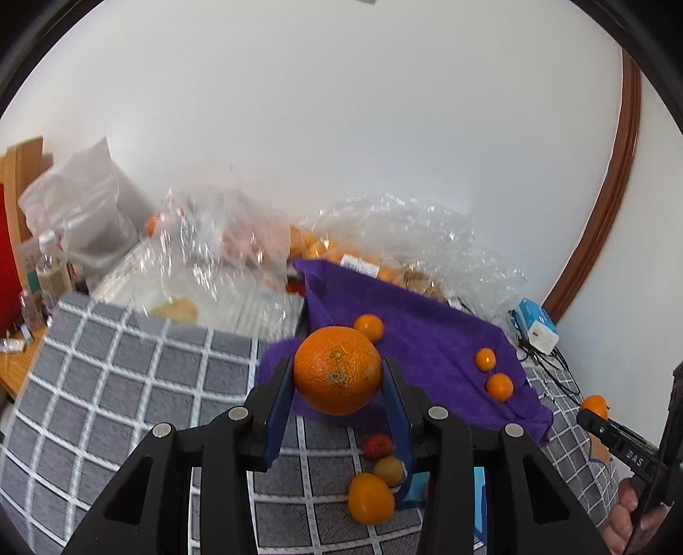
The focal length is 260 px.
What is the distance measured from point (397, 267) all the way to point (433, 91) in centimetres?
33.0

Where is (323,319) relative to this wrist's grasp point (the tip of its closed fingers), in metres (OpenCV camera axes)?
(-0.013, -0.012, 0.125)

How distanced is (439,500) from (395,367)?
64 millimetres

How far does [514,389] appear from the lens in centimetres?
29.6

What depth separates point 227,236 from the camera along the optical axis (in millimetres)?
281

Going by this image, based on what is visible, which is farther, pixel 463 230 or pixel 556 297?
pixel 556 297

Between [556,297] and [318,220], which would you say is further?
[556,297]

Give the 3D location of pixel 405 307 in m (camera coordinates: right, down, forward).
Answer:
(0.097, 0.017, 0.368)

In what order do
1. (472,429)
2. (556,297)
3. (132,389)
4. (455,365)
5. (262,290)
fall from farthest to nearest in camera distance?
1. (556,297)
2. (455,365)
3. (262,290)
4. (132,389)
5. (472,429)

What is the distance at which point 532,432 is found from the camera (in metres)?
0.214

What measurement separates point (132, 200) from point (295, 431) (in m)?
0.523

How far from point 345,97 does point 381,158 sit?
125 mm

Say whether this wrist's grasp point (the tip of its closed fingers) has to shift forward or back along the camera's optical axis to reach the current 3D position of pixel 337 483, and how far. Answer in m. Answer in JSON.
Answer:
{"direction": "forward", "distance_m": 0.028}

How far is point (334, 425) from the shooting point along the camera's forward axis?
7.90 inches

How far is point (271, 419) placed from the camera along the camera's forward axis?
74 mm

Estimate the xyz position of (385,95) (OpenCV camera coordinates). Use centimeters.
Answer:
(8.0, -33.3, 33.8)

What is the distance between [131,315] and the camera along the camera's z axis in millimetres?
185

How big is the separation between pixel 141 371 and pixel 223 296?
12.0 cm

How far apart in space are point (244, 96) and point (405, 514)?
563 mm

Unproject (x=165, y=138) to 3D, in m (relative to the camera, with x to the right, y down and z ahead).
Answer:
(-0.309, -0.284, 0.334)

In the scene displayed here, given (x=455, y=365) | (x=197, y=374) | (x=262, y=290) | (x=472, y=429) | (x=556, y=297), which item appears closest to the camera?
(x=472, y=429)

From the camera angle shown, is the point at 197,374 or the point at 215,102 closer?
the point at 197,374

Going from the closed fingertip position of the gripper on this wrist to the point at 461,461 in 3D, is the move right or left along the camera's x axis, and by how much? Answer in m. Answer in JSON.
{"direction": "right", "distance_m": 0.033}

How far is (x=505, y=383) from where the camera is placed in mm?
273

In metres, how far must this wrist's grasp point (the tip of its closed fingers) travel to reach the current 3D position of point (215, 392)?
0.116

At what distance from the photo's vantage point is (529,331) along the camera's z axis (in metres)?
0.469

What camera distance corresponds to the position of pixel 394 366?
0.343ft
